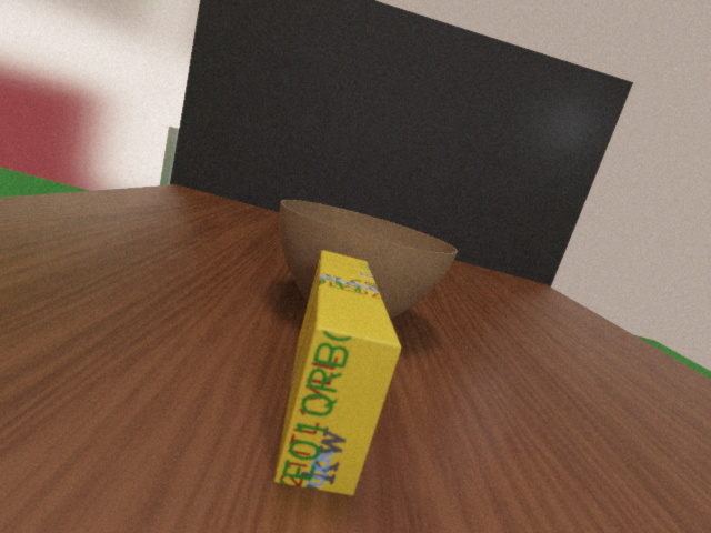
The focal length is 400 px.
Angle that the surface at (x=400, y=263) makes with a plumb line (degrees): 11°
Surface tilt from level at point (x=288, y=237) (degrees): 73°
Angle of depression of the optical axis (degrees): 13°
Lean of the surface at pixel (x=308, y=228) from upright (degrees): 5°
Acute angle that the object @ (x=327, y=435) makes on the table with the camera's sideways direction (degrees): 86°
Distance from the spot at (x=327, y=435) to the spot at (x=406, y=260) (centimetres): 17 cm
